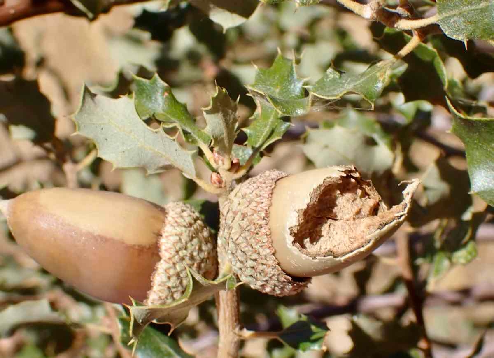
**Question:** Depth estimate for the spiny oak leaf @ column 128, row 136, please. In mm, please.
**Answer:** Approx. 122mm.

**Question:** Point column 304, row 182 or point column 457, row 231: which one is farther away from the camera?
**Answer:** Point column 457, row 231.

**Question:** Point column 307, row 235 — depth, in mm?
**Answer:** Approx. 115mm.

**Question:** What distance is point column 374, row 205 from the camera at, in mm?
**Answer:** Approx. 114mm.

